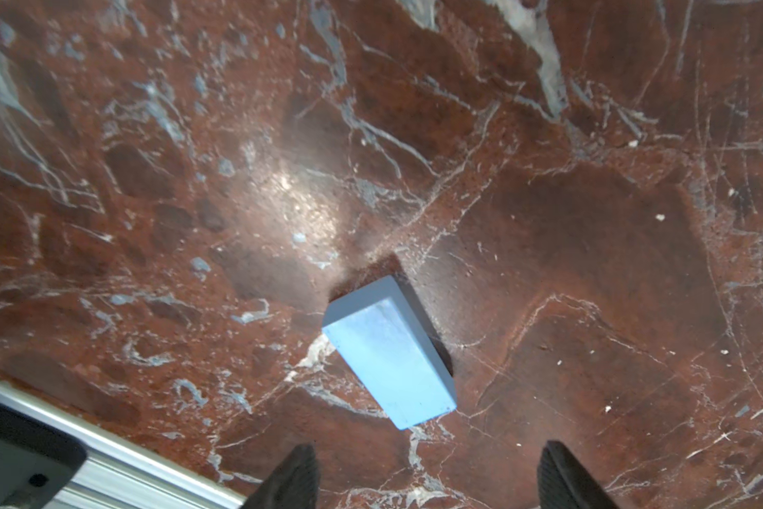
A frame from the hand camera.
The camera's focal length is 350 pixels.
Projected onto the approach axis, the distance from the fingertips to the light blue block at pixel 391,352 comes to 0.040m.
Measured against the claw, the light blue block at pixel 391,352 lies left.
